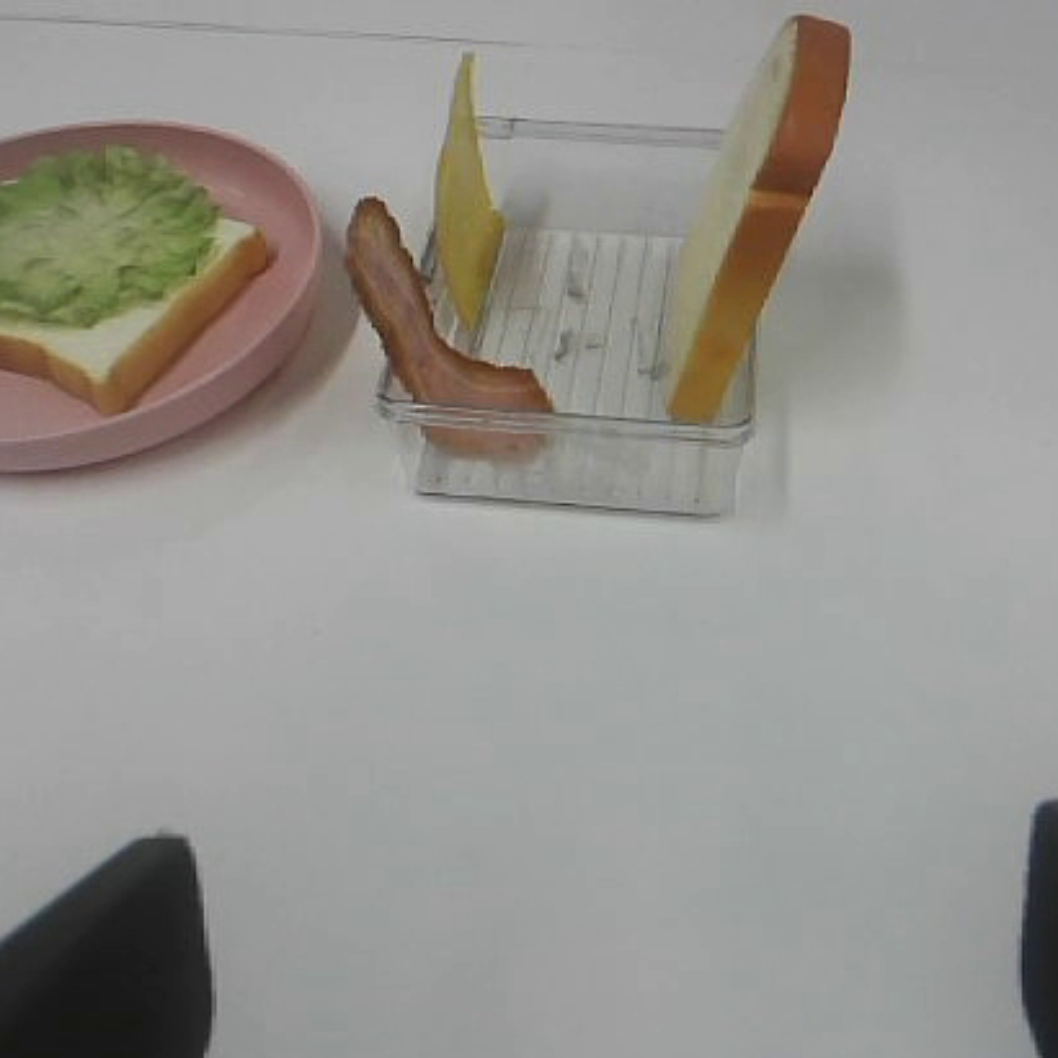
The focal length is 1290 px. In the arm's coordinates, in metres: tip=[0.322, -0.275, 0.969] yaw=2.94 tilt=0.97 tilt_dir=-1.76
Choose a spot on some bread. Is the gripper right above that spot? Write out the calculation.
Bread: pixel (778, 143)
Spot straight below the gripper: below the picture
Gap right in the picture ≈ 0.062 m
Gap up in the picture ≈ 0.310 m
Picture right, in the arm's axes = (cos(yaw), sin(yaw)) = (cos(2.94), sin(2.94)) = (-0.980, 0.200)
Picture up, in the arm's axes = (-sin(yaw), cos(yaw)) = (-0.200, -0.980)
Move = gap right · picture right + gap up · picture up = 0.062 · (-0.980, 0.200) + 0.310 · (-0.200, -0.980) = (-0.123, -0.291) m
Goal = tip + move = (0.322, -0.275) + (-0.123, -0.291) = (0.199, -0.566) m
Length of the move = √((-0.123)² + (-0.291)²) = 0.316 m
Lined up (within 0.02 m)? 0.316 ≥ 0.02, so no
